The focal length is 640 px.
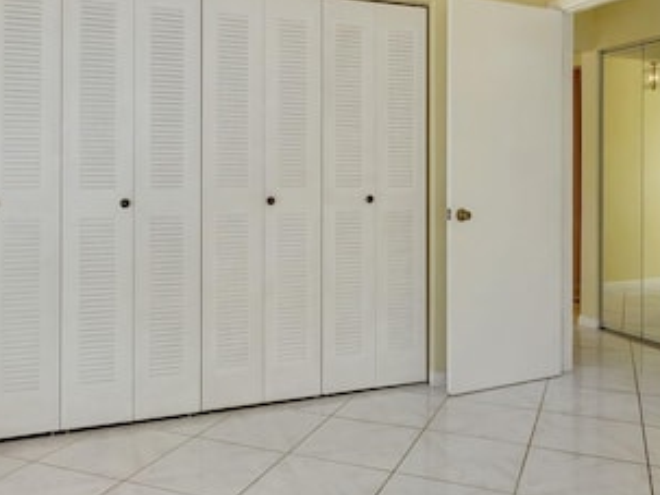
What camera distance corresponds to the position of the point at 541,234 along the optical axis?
11.6 ft

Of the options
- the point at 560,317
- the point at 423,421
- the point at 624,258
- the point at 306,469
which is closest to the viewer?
the point at 306,469

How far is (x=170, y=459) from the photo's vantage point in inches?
105

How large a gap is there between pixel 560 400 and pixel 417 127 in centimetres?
156

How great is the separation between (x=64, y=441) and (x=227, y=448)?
2.29 ft

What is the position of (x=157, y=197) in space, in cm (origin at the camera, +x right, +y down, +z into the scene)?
(-77, -23, 289)

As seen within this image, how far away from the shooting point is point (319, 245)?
10.6 feet

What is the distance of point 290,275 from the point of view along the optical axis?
3.19m

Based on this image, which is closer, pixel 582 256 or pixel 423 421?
pixel 423 421

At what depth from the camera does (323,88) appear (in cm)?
313

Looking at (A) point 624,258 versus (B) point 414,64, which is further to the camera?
(A) point 624,258

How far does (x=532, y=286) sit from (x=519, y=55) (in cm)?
125

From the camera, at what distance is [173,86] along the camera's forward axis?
2853 millimetres

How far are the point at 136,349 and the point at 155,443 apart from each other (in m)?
0.41

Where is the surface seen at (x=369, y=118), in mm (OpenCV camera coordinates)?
(203, -667, 3253)

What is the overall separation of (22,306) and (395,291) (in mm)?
1770

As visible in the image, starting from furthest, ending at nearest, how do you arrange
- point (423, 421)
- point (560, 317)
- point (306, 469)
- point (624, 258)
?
point (624, 258) → point (560, 317) → point (423, 421) → point (306, 469)

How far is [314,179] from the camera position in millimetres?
3180

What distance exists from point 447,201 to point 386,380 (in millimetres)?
991

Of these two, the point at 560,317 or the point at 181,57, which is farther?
the point at 560,317

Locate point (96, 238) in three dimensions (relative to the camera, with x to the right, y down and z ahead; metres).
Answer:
(-1.01, -0.05, 2.81)

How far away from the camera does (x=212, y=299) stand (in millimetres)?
3049

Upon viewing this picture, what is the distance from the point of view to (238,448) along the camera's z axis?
2.78 meters
